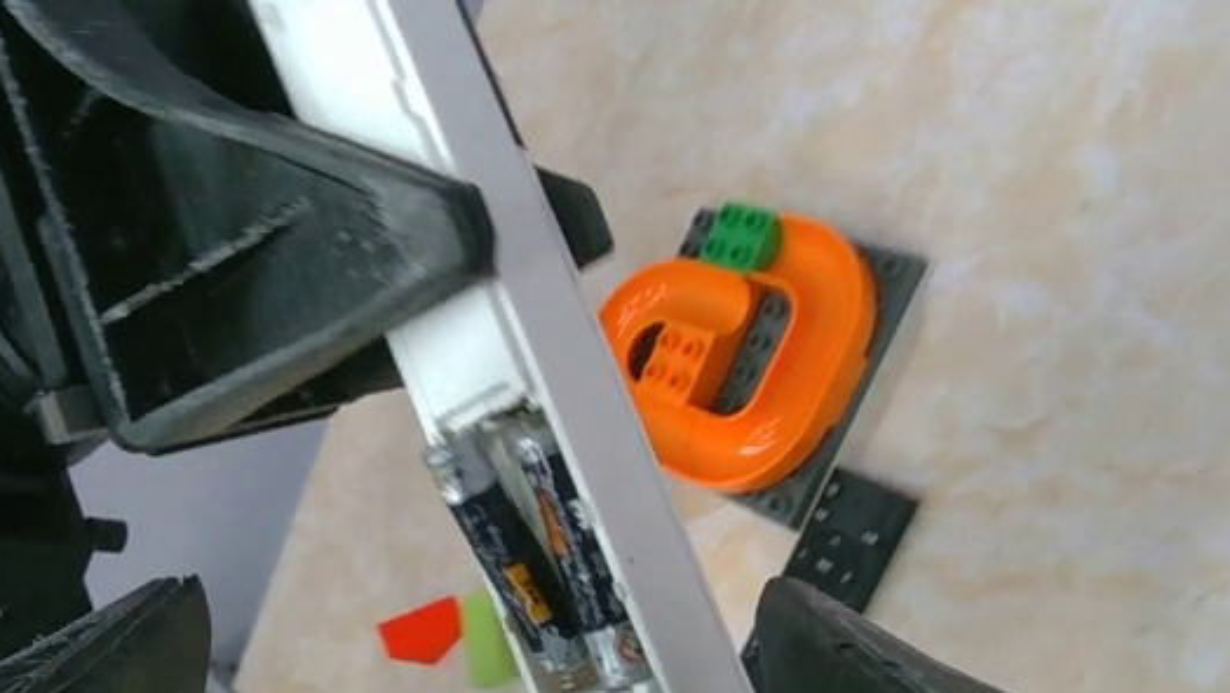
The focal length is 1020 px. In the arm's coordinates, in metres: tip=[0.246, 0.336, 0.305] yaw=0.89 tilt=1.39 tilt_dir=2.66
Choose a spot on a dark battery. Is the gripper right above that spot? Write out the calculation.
Dark battery: at (498, 534)
Spot straight below the gripper: (559, 621)
Offset right in the picture ≈ -0.004 m
Offset up in the picture ≈ 0.013 m
Picture right, in the arm's axes = (cos(yaw), sin(yaw)) = (cos(0.89), sin(0.89)) = (0.629, 0.777)
Picture up, in the arm's axes = (-sin(yaw), cos(yaw)) = (-0.777, 0.629)
Move = offset right × picture right + offset up × picture up = -0.004 × (0.629, 0.777) + 0.013 × (-0.777, 0.629) = (-0.013, 0.005) m
Target = tip + move = (0.246, 0.336) + (-0.013, 0.005) = (0.233, 0.341) m
Length of the move = √((-0.013)² + 0.005²) = 0.014 m
Lined up (within 0.02 m)? 0.014 < 0.02, so yes
